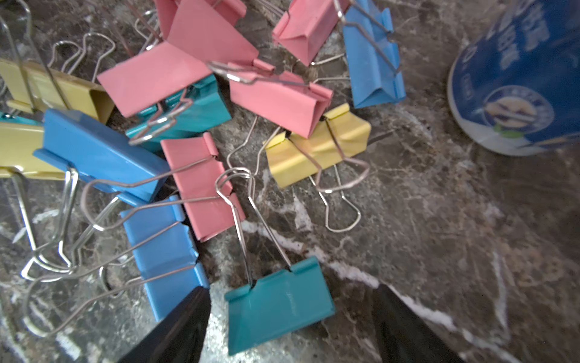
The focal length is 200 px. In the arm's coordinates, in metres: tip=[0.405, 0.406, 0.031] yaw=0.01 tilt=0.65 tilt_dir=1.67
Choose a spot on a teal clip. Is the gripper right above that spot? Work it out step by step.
Teal clip: at (276, 305)
Going straight down, the gripper lands at: (289, 297)
Gap right in the picture ≈ -0.006 m
Gap up in the picture ≈ -0.004 m
Picture right, in the arm's axes = (cos(yaw), sin(yaw)) = (cos(0.01), sin(0.01)) = (1.000, 0.010)
Picture up, in the arm's axes = (-sin(yaw), cos(yaw)) = (-0.010, 1.000)
Move = gap right × picture right + gap up × picture up = -0.006 × (1.000, 0.010) + (-0.004) × (-0.010, 1.000) = (-0.006, -0.004) m
New position = tip + move = (0.405, 0.406) + (-0.006, -0.004) = (0.399, 0.402) m
Distance to move = √((-0.006)² + (-0.004)²) = 0.007 m
Lined up (within 0.02 m)? 0.007 < 0.02, so yes
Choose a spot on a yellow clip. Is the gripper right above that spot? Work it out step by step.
Yellow clip: at (291, 167)
Going straight down, the gripper lands at: (289, 297)
Gap right in the picture ≈ 0.002 m
Gap up in the picture ≈ 0.057 m
Picture right, in the arm's axes = (cos(yaw), sin(yaw)) = (cos(0.01), sin(0.01)) = (1.000, 0.010)
Picture up, in the arm's axes = (-sin(yaw), cos(yaw)) = (-0.010, 1.000)
Move = gap right × picture right + gap up × picture up = 0.002 × (1.000, 0.010) + 0.057 × (-0.010, 1.000) = (0.001, 0.057) m
New position = tip + move = (0.405, 0.406) + (0.001, 0.057) = (0.406, 0.463) m
Distance to move = √(0.001² + 0.057²) = 0.057 m
Lined up (within 0.02 m)? 0.057 ≥ 0.02, so no
